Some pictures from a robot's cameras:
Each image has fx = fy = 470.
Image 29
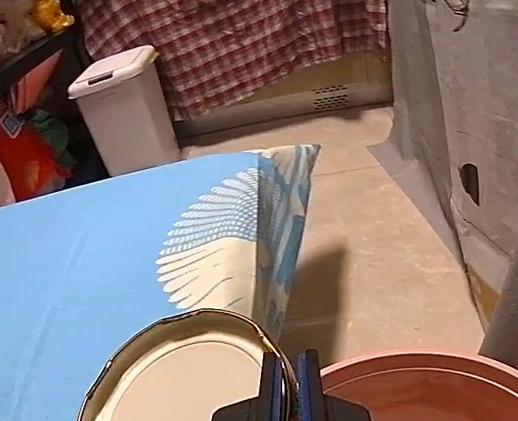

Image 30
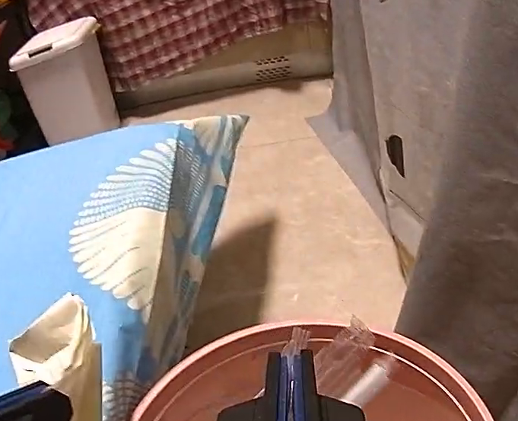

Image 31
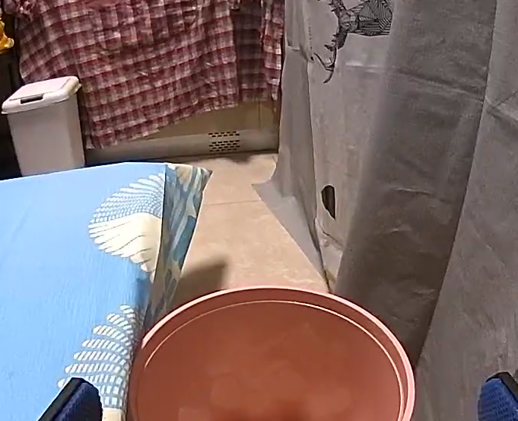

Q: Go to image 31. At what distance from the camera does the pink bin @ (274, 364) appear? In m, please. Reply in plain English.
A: Its depth is about 0.512 m.
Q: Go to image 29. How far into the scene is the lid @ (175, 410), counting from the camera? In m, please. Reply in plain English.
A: I'd say 0.137 m.
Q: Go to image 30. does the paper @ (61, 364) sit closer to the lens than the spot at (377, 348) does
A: Yes.
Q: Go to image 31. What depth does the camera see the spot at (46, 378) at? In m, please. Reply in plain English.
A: Approximately 0.334 m.
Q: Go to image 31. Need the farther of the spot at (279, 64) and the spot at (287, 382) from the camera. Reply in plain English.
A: The spot at (279, 64) is further.
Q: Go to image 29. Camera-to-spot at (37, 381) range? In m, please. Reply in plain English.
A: Roughly 0.331 m from the viewpoint.
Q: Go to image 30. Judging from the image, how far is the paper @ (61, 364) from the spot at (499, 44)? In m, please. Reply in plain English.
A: Around 0.279 m.
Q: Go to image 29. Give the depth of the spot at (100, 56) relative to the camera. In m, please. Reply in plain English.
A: 1.211 m from the camera.
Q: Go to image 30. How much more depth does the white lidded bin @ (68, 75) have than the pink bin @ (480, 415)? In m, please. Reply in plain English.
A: About 0.778 m.
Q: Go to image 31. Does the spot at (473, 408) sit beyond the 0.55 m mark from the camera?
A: No.
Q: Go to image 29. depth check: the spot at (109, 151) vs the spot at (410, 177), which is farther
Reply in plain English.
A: The spot at (109, 151) lies farther out.
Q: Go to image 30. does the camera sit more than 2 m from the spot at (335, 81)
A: No.
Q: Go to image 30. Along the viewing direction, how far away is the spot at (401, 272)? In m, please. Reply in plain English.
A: About 0.723 m.
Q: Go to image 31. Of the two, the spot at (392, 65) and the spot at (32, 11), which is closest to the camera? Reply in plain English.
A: Should be the spot at (392, 65).
